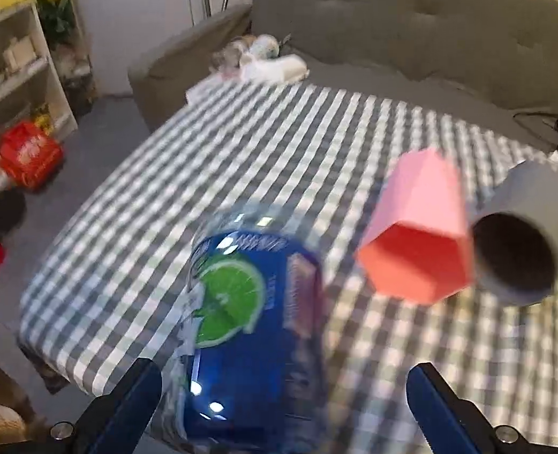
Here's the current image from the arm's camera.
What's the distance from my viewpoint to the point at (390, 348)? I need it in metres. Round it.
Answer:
Approximately 0.17 metres.
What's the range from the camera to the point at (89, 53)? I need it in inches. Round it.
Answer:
60 inches.
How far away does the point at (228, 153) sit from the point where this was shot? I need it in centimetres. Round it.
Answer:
30 centimetres from the camera.
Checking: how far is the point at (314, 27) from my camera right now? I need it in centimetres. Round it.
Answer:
The point at (314, 27) sits about 96 centimetres away.
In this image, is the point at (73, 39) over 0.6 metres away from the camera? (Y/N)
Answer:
Y
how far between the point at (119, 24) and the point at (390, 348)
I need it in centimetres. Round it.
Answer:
Somewhere around 184 centimetres.
